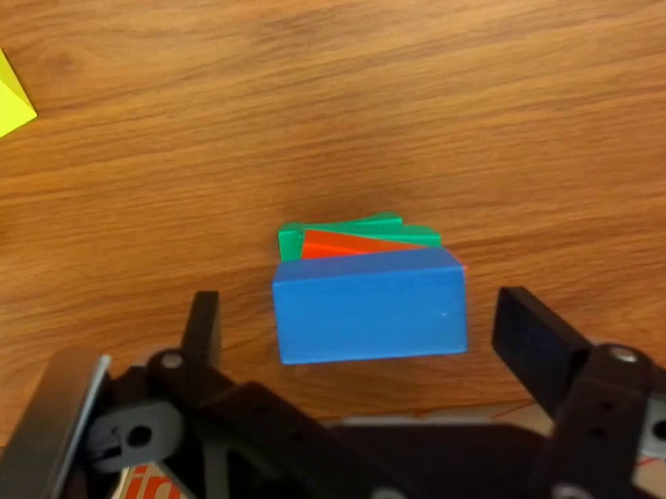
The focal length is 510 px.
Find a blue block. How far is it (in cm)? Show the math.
Pixel: (372, 305)
Endpoints: (275, 311), (465, 299)
Apparent size = √((465 − 275)² + (311 − 299)²) = 190 px
Actual size ≈ 6.6 cm
Distance = focal length × actual size / apparent size = 510 × 6.6 / 190 = 17.7 cm
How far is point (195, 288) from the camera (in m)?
0.298
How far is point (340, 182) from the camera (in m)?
0.276
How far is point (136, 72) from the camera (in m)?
0.277
